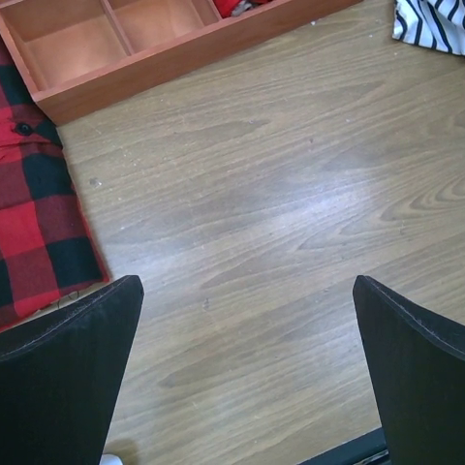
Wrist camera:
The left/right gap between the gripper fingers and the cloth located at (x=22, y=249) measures 0.192 meters left.
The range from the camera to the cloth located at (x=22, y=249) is 0.309 meters.
